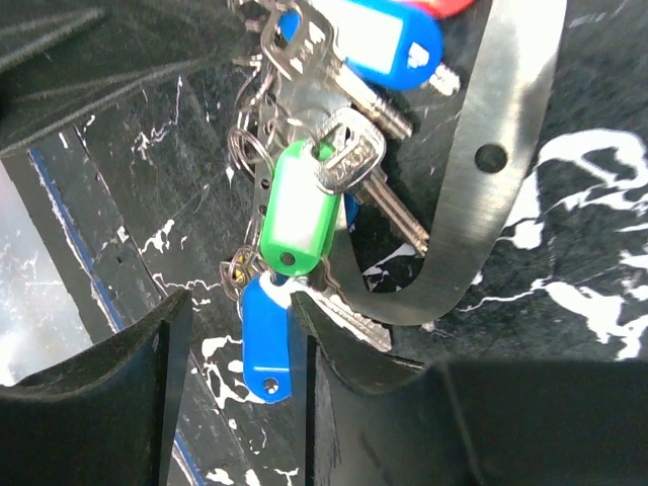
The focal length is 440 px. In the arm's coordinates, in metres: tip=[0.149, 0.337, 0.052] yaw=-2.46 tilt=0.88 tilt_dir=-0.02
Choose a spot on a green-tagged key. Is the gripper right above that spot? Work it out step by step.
Green-tagged key: pixel (302, 212)
Going straight down, the gripper lands at: (274, 281)
Error right in the picture ≈ 0.012 m
Error up in the picture ≈ 0.029 m
Picture right, in the arm's axes = (cos(yaw), sin(yaw)) = (cos(-2.46), sin(-2.46)) = (-0.777, -0.630)
Picture up, in the arm's axes = (-sin(yaw), cos(yaw)) = (0.630, -0.777)
Move = error right × picture right + error up × picture up = 0.012 × (-0.777, -0.630) + 0.029 × (0.630, -0.777) = (0.009, -0.030) m
New position = tip + move = (0.149, 0.337) + (0.009, -0.030) = (0.158, 0.307) m
Length of the move = √(0.009² + (-0.030)²) = 0.031 m
Lined up (within 0.02 m)? 0.031 ≥ 0.02, so no
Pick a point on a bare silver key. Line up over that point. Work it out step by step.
Bare silver key: pixel (308, 60)
Going straight down, the gripper lands at: (274, 281)
Error right in the picture ≈ 0.013 m
Error up in the picture ≈ 0.075 m
Picture right, in the arm's axes = (cos(yaw), sin(yaw)) = (cos(-2.46), sin(-2.46)) = (-0.777, -0.630)
Picture up, in the arm's axes = (-sin(yaw), cos(yaw)) = (0.630, -0.777)
Move = error right × picture right + error up × picture up = 0.013 × (-0.777, -0.630) + 0.075 × (0.630, -0.777) = (0.037, -0.066) m
New position = tip + move = (0.149, 0.337) + (0.037, -0.066) = (0.186, 0.271) m
Length of the move = √(0.037² + (-0.066)²) = 0.076 m
Already lined up (within 0.02 m)? 0.076 ≥ 0.02, so no
